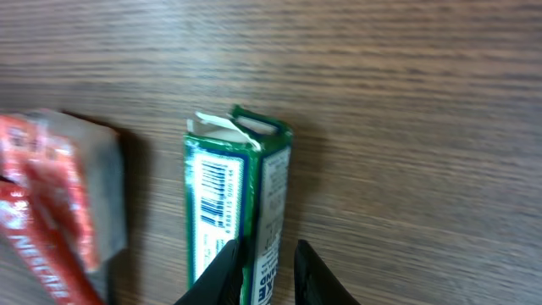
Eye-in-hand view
- Is the teal packet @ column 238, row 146 less than 2cm away from the gripper tips or not? True or false?
- false
